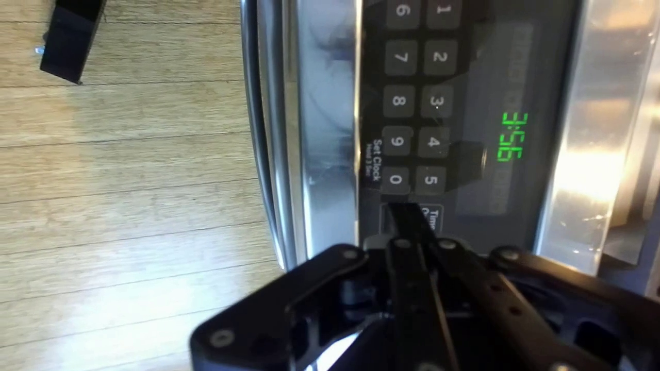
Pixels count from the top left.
Which way, right or left, would the button seen at 399,48 travel in the picture if someone kicked it straight at the green clock display? right
If the camera image is displayed rotated a half-turn, which side, left or right, would the green clock display be on relative to the button seen at 399,48? left
In top-left-origin pixel coordinates, would checking whether the y of the button seen at 399,48 exceeds the y of the green clock display return true? no
